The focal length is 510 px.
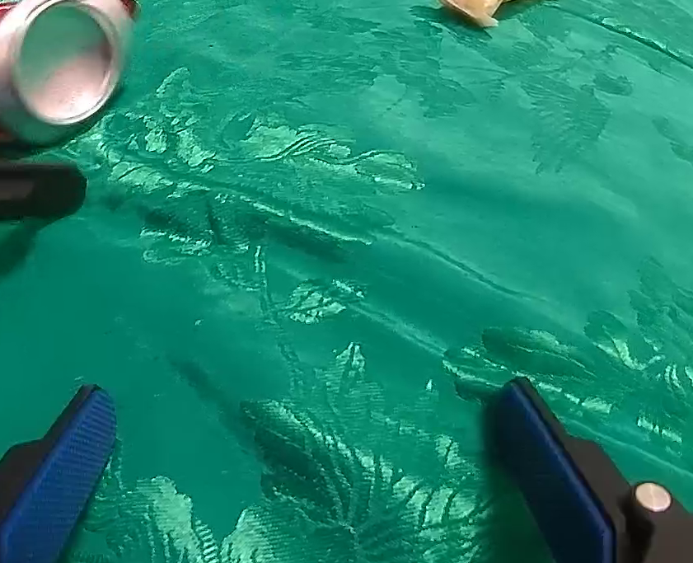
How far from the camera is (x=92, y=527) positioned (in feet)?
0.303

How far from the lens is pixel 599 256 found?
0.143 meters

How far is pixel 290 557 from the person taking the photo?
0.308ft

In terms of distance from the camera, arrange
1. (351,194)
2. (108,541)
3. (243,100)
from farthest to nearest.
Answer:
(243,100)
(351,194)
(108,541)

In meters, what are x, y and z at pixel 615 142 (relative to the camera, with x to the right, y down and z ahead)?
(0.111, -0.055, 0.180)

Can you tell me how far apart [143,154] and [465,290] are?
0.378 ft

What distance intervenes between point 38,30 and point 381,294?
0.147 m

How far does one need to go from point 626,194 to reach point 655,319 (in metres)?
0.054

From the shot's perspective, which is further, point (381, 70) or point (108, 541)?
point (381, 70)

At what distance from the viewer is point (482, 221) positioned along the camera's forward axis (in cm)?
14.9

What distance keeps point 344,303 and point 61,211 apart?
0.311 ft

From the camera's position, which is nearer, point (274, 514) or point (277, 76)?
point (274, 514)

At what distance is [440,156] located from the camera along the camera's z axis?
6.55 inches

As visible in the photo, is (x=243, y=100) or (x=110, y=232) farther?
(x=243, y=100)

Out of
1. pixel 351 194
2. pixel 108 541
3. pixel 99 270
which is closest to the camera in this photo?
pixel 108 541

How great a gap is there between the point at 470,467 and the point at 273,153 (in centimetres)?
11.4

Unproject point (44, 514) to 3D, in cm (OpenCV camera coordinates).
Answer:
(-5.3, 4.3, 7.2)

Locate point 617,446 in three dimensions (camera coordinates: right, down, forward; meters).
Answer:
(0.067, 0.041, 0.108)

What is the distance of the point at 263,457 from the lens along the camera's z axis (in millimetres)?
106

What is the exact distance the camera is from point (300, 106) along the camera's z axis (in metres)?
0.180

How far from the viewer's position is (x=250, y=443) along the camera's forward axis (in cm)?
10.7

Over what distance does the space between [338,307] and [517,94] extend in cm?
13.0

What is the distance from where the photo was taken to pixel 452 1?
0.222 metres
